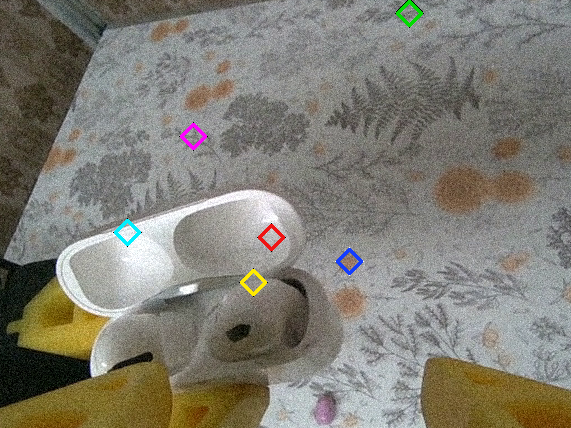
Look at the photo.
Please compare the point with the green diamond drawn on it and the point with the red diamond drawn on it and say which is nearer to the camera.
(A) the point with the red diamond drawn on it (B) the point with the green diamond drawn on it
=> A
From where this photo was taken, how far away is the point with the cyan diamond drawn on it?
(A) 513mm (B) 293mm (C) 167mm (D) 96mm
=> D
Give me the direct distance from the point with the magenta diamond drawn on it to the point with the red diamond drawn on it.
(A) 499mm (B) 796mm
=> A
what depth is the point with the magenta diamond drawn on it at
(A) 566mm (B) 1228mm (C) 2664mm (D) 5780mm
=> A
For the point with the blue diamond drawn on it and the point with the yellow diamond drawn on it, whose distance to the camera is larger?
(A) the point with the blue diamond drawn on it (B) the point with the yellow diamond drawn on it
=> A
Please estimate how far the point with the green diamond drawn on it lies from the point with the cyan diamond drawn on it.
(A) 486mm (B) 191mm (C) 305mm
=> A
